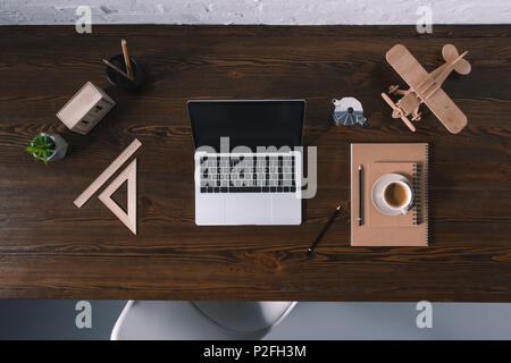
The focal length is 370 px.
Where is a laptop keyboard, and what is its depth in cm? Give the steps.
Location: (248, 174)
Edges: (200, 174), (294, 174)
Span in the image = 294 - 200 = 94 px
Actual span ≈ 26.9 cm
Distance from the camera = focal length * actual span / span in the image = 370 * 26.9 / 94 = 105.9 cm
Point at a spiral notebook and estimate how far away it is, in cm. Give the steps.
Location: (370, 214)
Edges: (390, 144), (390, 245)
Span in the image = 245 - 144 = 101 px
Actual span ≈ 29.1 cm
Distance from the camera = focal length * actual span / span in the image = 370 * 29.1 / 101 = 106.6 cm
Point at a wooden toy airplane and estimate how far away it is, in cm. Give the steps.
Location: (426, 87)
Edges: (393, 47), (460, 129)
Span in the image = sqrt((460 - 393)^2 + (129 - 47)^2) = 106 px
Actual span ≈ 28.6 cm
Distance from the camera = focal length * actual span / span in the image = 370 * 28.6 / 106 = 99.8 cm
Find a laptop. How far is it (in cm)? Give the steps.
Location: (248, 161)
Edges: (246, 100), (250, 224)
Span in the image = sqrt((250 - 246)^2 + (224 - 100)^2) = 124 px
Actual span ≈ 35.1 cm
Distance from the camera = focal length * actual span / span in the image = 370 * 35.1 / 124 = 104.7 cm
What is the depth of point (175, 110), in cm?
107.7
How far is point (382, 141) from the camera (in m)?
1.066
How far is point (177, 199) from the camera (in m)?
1.072
